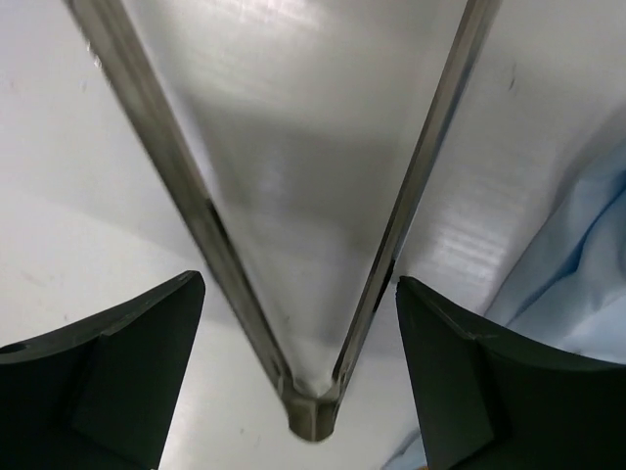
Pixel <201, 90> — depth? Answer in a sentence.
I'd estimate 0.119 meters.
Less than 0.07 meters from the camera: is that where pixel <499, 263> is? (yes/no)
no
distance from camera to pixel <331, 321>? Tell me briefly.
Looks like 0.168 meters.
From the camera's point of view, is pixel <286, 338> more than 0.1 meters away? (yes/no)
yes
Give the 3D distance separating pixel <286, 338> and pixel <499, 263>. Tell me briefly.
0.096 meters
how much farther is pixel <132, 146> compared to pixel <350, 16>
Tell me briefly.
Just about 0.027 meters.
